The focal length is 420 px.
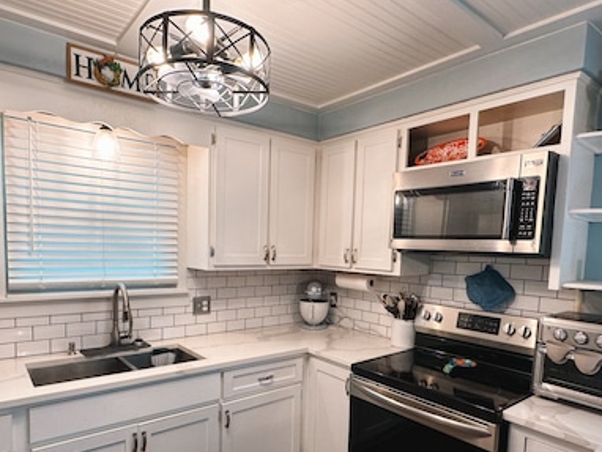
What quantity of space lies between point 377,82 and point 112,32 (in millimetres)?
1403

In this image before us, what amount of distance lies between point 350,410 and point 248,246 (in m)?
1.14

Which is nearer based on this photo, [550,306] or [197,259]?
[550,306]

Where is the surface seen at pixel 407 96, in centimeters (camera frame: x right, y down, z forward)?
(59, -70, 249)

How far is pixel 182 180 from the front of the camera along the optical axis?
2.64 m

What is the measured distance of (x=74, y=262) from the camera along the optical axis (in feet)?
7.29

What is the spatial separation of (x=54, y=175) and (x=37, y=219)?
246 mm

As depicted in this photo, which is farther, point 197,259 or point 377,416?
point 197,259

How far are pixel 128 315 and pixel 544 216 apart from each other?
210 centimetres

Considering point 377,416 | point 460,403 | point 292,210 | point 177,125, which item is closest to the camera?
point 460,403

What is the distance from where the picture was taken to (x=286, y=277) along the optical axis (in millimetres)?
3086

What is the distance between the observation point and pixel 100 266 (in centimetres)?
231

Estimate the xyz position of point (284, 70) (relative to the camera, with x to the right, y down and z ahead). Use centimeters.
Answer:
(-10, -82, 241)

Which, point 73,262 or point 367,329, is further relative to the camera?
point 367,329

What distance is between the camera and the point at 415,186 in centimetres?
223

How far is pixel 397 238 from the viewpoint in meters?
2.30

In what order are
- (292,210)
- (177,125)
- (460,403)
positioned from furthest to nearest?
(292,210) > (177,125) > (460,403)

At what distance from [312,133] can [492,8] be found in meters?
1.45

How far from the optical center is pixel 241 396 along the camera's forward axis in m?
2.14

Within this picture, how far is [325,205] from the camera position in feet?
9.47

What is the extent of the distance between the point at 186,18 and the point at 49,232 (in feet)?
4.90

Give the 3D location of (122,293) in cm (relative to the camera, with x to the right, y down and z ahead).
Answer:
(-100, 39, 226)

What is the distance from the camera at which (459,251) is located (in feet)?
6.54
